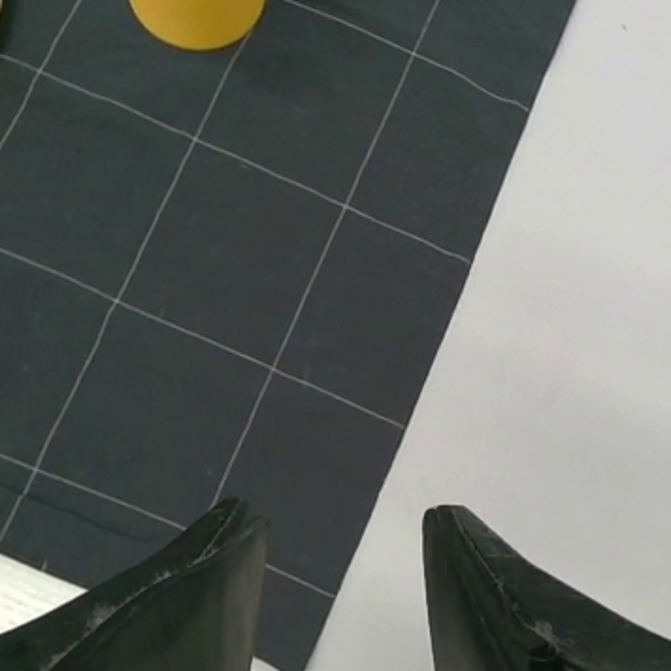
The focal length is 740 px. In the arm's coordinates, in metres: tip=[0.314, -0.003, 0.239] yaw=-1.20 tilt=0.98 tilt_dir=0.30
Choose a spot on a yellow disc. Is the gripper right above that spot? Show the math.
Yellow disc: at (195, 14)
Where the gripper would land: (301, 510)
Error right in the image ≈ -0.062 m
Error up in the image ≈ 0.266 m
Image right, in the arm's axes = (cos(yaw), sin(yaw)) = (cos(-1.20), sin(-1.20)) = (0.362, -0.932)
Image up, in the arm's axes = (-sin(yaw), cos(yaw)) = (0.932, 0.362)
Move = error right * image right + error up * image up = -0.062 * (0.362, -0.932) + 0.266 * (0.932, 0.362) = (0.225, 0.154) m
New position = tip + move = (0.314, -0.003) + (0.225, 0.154) = (0.539, 0.151) m
Distance to move = sqrt(0.225^2 + 0.154^2) = 0.273 m
Lined up (within 0.02 m)? 0.273 >= 0.02, so no
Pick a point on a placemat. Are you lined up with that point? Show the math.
Placemat: at (153, 283)
Where the gripper would land: (301, 510)
Error right in the image ≈ -0.078 m
Error up in the image ≈ 0.116 m
Image right, in the arm's axes = (cos(yaw), sin(yaw)) = (cos(-1.20), sin(-1.20)) = (0.362, -0.932)
Image up, in the arm's axes = (-sin(yaw), cos(yaw)) = (0.932, 0.362)
Move = error right * image right + error up * image up = -0.078 * (0.362, -0.932) + 0.116 * (0.932, 0.362) = (0.080, 0.115) m
New position = tip + move = (0.314, -0.003) + (0.080, 0.115) = (0.394, 0.112) m
Distance to move = sqrt(0.080^2 + 0.115^2) = 0.140 m
Lined up (within 0.02 m)? 0.140 >= 0.02, so no
